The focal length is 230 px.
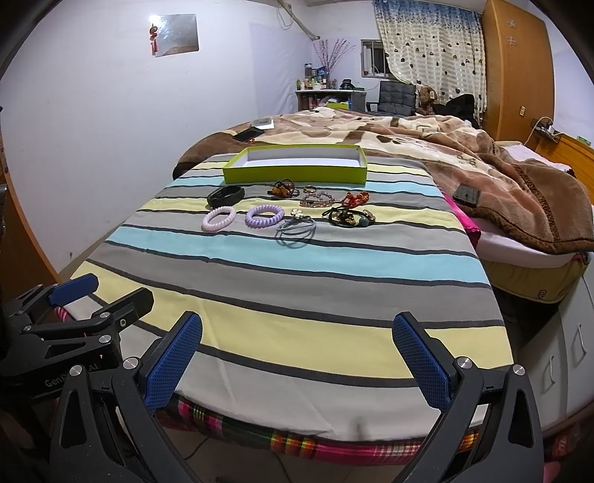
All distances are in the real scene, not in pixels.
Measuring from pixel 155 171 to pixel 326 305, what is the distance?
168.9cm

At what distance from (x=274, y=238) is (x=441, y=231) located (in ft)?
0.735

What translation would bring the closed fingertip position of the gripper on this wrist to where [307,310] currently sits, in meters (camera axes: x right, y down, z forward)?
(0.010, 0.016, 0.064)

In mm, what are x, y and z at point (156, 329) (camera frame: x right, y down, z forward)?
(-132, 76, 179)

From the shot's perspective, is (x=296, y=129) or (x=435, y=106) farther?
(x=435, y=106)

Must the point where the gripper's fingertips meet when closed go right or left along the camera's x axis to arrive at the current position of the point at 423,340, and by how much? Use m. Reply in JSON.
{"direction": "right", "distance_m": 0.052}

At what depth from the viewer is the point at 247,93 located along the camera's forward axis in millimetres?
1760

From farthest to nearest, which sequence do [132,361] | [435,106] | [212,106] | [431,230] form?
1. [435,106]
2. [212,106]
3. [431,230]
4. [132,361]

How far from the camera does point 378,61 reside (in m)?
1.904

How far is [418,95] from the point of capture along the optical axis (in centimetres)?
178.8

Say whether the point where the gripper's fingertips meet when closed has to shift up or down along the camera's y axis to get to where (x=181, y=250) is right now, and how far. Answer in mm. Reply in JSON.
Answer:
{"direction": "up", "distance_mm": 36}

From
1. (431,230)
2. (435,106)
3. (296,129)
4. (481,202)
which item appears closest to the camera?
(431,230)

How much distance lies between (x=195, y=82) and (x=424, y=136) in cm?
165.1

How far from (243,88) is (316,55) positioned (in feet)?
4.369

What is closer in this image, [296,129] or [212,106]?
[296,129]

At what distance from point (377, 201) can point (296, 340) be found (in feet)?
0.834

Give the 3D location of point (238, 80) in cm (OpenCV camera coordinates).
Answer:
(-51.7, -153.2, 160.4)

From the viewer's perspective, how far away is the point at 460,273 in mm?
209

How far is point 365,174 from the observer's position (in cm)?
37.9

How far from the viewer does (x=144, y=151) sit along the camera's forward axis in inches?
48.65

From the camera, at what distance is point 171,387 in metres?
0.068

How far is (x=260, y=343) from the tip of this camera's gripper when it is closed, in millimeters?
63

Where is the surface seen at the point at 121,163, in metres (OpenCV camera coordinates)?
(-1.161, -0.577, 1.120)

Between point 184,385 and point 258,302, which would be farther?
point 258,302

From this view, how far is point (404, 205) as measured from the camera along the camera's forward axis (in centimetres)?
31.9

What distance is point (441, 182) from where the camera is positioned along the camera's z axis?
1.816 feet

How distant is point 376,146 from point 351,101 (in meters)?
1.751
